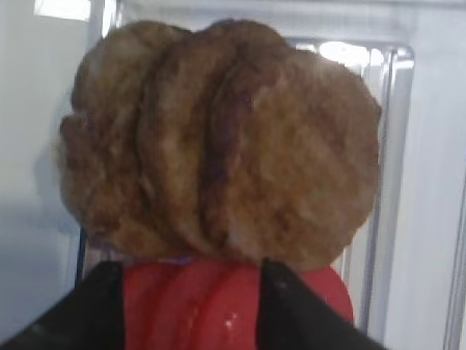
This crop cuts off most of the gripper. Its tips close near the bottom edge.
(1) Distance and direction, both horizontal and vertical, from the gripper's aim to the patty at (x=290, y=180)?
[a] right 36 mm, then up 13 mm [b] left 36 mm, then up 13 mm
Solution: [a]
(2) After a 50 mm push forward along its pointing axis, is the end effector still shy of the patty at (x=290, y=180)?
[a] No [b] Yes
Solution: [b]
